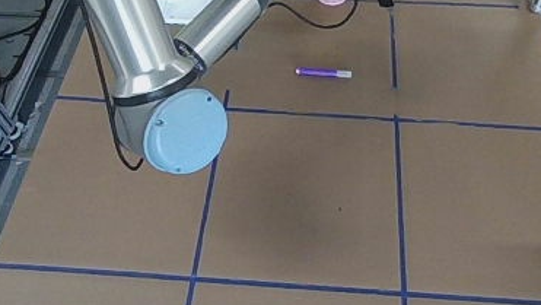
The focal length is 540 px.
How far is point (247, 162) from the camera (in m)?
1.171
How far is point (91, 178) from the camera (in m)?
1.150
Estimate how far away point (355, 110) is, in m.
1.255
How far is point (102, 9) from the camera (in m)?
0.647
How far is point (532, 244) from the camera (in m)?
1.064
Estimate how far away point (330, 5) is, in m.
1.459
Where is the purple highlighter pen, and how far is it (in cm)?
(311, 72), 131.2 cm
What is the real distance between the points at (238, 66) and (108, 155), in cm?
37.5
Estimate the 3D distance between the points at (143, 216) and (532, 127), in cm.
87.6
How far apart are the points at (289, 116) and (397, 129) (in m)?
0.248
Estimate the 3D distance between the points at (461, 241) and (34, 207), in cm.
87.1
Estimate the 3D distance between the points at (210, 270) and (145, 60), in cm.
50.6
